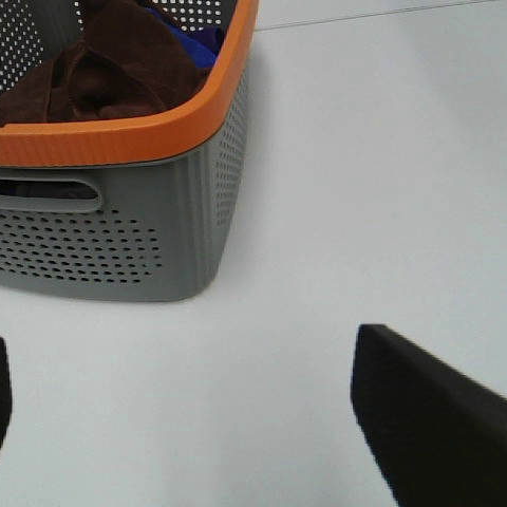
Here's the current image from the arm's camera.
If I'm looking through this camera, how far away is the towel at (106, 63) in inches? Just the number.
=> 17.9
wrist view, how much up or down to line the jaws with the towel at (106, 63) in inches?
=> 1.8 up
